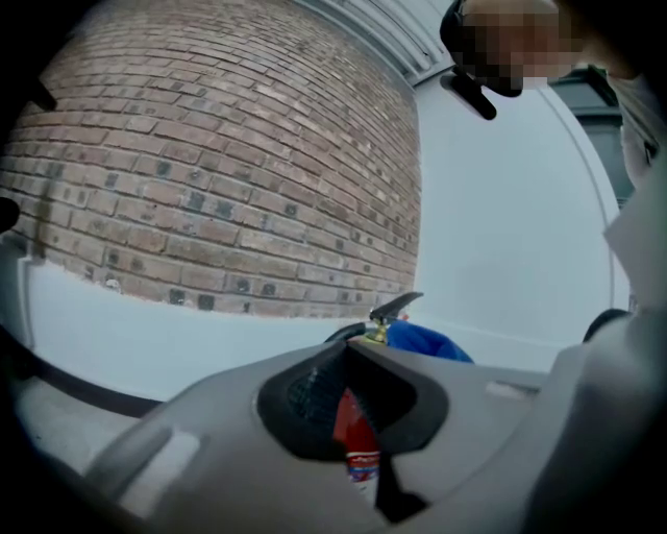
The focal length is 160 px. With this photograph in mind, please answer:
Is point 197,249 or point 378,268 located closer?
point 197,249

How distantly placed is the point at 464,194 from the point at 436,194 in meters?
0.173

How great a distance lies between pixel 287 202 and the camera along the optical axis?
1.414ft

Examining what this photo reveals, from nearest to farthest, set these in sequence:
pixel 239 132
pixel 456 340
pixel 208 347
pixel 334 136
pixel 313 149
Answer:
pixel 208 347 < pixel 239 132 < pixel 313 149 < pixel 334 136 < pixel 456 340

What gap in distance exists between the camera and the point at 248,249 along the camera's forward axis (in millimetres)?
376

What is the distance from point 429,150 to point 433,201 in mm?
437

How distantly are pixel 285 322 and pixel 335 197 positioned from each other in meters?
0.443

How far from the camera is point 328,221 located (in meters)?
0.517

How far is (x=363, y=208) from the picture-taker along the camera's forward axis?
1.994ft

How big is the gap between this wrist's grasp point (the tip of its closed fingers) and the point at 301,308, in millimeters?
390

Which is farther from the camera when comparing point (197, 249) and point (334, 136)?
point (334, 136)

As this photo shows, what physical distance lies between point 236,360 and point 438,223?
3.586ft

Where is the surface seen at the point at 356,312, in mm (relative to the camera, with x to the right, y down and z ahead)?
(74, 192, 608)

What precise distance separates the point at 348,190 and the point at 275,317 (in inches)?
19.96

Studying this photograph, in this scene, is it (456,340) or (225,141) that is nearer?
(225,141)

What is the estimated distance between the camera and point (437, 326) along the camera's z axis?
719 mm

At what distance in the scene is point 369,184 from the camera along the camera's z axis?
62.7cm

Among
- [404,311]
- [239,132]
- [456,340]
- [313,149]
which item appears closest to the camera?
[239,132]

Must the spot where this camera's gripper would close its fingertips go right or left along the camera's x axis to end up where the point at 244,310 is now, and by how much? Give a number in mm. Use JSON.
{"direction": "left", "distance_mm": 258}

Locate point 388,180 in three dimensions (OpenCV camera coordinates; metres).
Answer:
(0.246, -0.412, 0.704)

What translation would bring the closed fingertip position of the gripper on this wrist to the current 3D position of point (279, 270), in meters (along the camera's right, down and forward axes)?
(-0.174, -0.035, 0.319)

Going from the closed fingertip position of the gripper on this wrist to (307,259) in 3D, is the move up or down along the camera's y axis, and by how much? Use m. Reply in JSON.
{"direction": "up", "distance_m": 0.069}

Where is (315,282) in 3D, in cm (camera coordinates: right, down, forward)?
(-7.4, 5.7, 49.6)

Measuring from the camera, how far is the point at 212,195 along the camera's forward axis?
0.311m

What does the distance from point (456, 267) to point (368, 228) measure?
526 mm

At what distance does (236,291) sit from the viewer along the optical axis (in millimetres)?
360

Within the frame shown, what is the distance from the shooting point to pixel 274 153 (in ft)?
1.291
